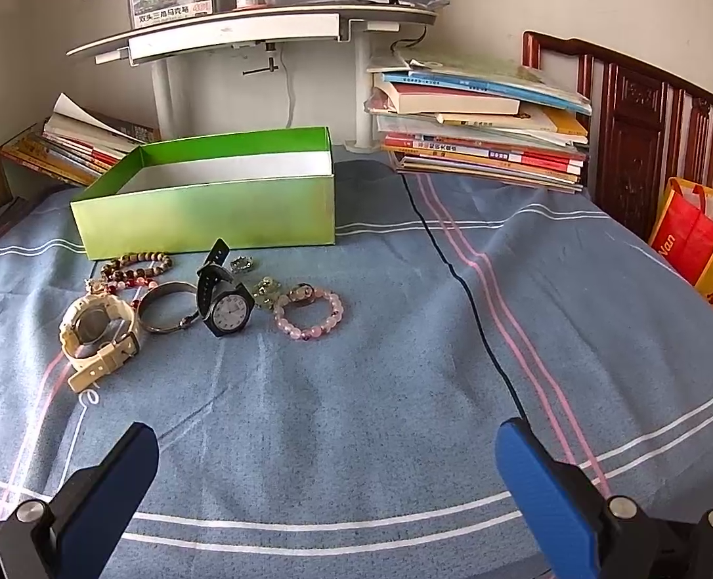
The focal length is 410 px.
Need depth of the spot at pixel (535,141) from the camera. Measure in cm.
50.5
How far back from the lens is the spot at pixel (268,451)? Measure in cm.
21.1
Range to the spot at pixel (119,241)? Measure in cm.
36.8
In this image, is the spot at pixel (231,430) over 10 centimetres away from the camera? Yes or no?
Yes
